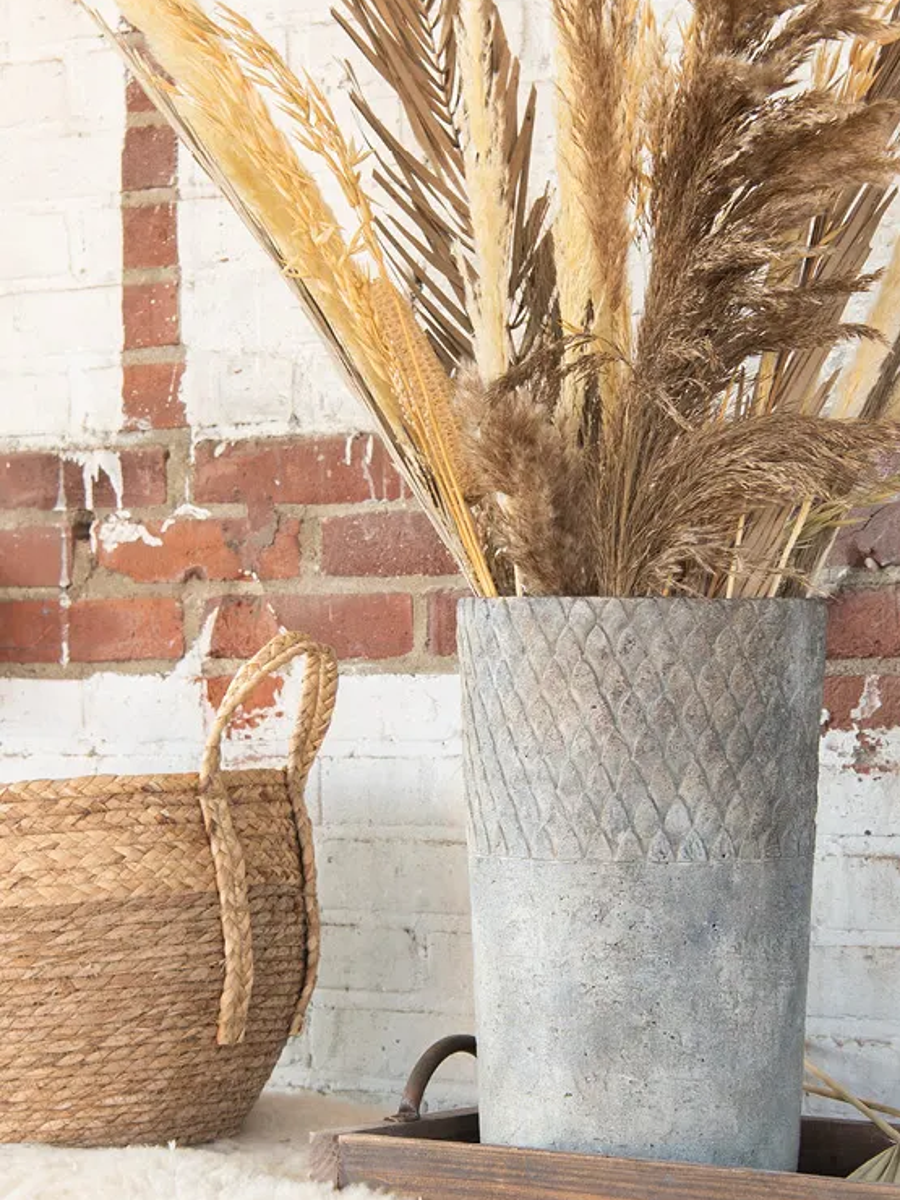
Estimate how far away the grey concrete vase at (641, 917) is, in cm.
262.0
